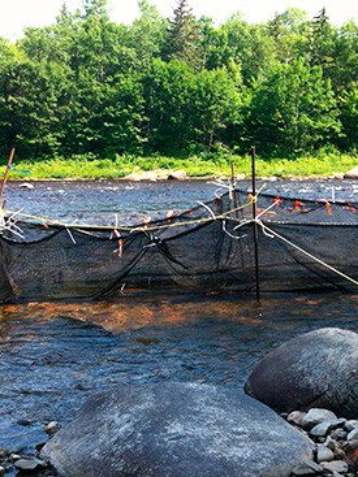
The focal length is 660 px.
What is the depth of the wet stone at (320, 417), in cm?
619.1
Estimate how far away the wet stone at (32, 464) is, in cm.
558.2
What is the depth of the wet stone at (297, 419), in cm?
629.7
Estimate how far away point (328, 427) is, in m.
5.98
